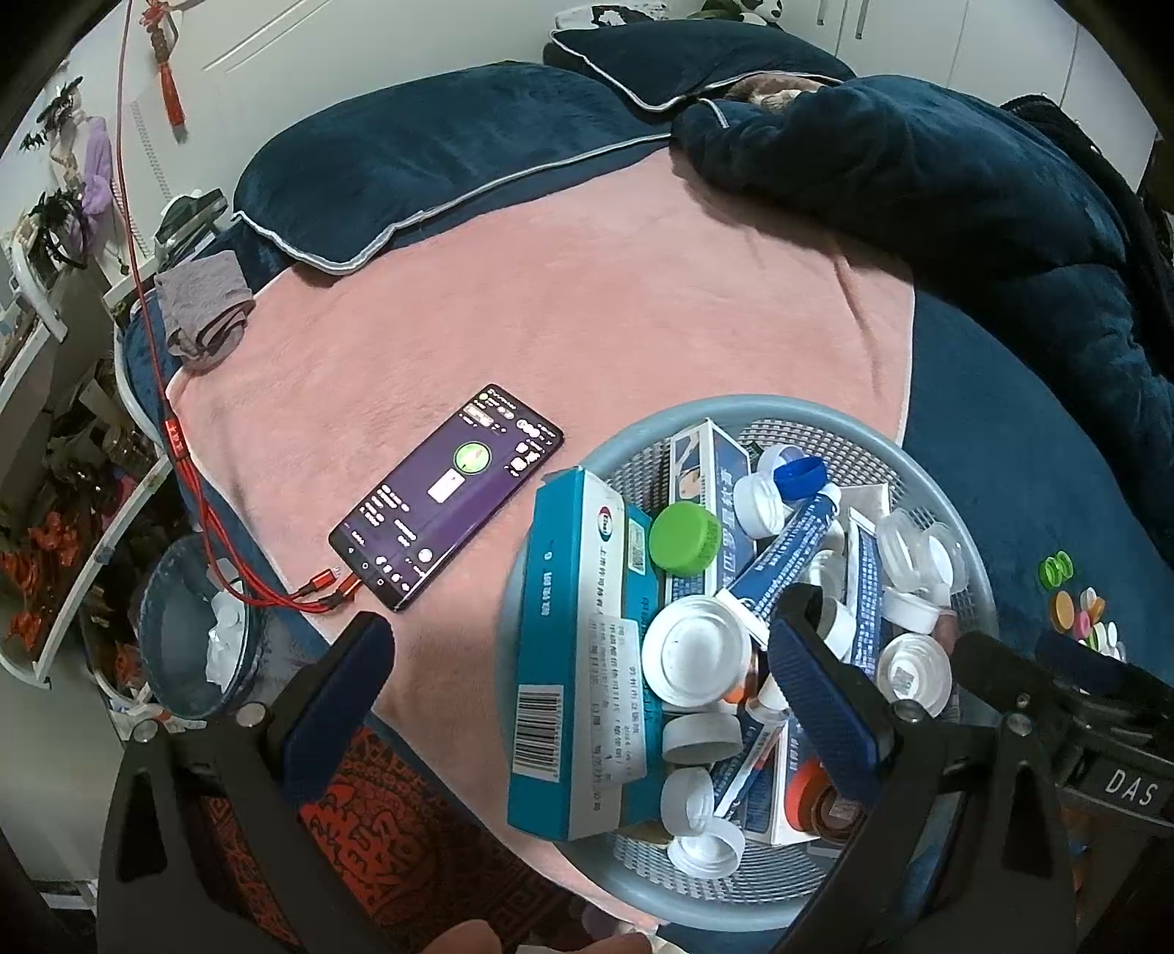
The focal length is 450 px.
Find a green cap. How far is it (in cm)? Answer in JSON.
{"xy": [687, 534], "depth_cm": 16.9}
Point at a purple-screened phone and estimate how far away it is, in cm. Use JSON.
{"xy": [470, 465], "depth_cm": 27.2}
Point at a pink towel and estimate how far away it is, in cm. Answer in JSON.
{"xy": [633, 293], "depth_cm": 36.6}
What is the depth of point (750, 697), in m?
0.144
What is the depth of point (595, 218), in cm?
43.4
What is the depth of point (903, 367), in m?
0.356
